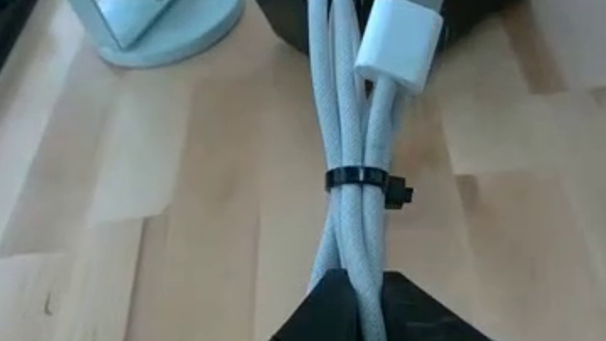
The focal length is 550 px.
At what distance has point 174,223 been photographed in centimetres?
25.8

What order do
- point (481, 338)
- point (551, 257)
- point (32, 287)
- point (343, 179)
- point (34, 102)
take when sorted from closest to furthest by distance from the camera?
point (481, 338) < point (343, 179) < point (551, 257) < point (32, 287) < point (34, 102)

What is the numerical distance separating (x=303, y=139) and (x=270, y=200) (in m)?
0.038

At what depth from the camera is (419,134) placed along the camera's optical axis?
0.262 meters

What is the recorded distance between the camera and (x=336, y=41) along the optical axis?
12.4cm

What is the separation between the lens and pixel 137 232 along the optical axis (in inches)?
10.20

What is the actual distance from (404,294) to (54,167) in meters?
0.254

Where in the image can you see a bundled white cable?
(351, 179)

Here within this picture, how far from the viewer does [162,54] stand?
328 millimetres

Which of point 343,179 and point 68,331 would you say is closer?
point 343,179

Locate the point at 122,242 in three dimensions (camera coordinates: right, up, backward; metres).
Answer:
(-0.085, -0.034, -0.257)

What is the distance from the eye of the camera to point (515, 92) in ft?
0.878

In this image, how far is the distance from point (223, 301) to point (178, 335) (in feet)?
0.075

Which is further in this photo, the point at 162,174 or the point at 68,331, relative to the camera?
the point at 162,174

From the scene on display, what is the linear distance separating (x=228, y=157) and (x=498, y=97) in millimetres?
137

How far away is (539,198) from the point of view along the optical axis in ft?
0.750

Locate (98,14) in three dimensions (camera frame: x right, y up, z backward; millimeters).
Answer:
(-112, 85, -307)

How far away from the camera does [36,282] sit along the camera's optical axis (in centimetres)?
25.2
